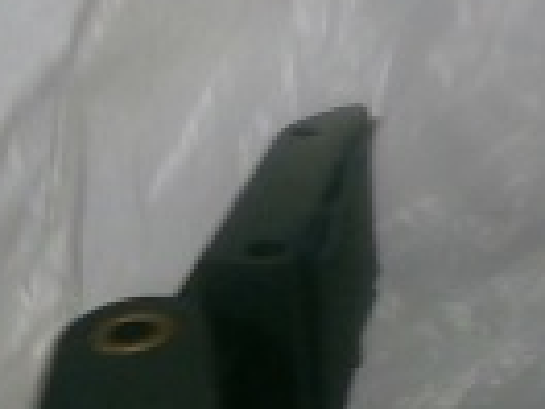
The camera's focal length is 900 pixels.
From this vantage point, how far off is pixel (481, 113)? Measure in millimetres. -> 128 millimetres
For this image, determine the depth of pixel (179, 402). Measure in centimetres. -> 7 centimetres
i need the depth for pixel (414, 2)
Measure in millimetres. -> 154 millimetres
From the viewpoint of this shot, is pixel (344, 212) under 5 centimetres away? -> no
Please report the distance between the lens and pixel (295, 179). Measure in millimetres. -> 87 millimetres
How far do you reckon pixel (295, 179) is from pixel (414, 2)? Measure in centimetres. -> 8 centimetres
